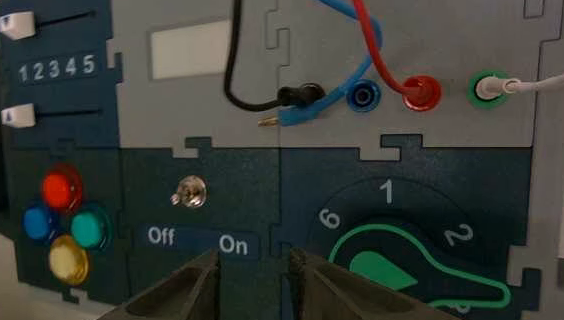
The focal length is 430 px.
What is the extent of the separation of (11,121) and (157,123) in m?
0.106

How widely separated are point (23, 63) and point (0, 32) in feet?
0.097

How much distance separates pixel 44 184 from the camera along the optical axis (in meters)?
0.254

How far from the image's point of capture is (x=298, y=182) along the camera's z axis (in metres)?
0.200

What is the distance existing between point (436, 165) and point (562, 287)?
6.3 cm

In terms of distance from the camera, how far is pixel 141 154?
233 millimetres

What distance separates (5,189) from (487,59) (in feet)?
1.025

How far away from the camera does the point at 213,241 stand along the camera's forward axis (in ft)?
0.721

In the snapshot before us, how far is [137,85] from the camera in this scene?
0.751 feet

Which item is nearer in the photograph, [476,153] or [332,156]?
[476,153]

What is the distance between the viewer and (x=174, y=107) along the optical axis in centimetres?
22.2

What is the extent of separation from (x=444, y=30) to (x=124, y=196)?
181 millimetres

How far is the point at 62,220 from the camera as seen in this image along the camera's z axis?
26.2 cm

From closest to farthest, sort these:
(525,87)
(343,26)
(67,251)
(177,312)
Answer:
(177,312), (525,87), (343,26), (67,251)

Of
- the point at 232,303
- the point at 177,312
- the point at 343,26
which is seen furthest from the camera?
the point at 232,303

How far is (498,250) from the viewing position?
0.171m

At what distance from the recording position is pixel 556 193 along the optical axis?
16.4 cm

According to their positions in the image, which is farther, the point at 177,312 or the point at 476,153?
the point at 476,153

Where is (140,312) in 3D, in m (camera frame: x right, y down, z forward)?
(-0.029, 0.031, 0.082)

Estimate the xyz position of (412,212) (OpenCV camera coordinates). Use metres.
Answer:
(0.053, 0.022, 0.182)

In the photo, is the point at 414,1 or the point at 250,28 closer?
the point at 414,1

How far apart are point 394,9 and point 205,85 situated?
92 millimetres

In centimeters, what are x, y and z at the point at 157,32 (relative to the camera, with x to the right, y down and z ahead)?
(-6.6, -6.7, 22.1)
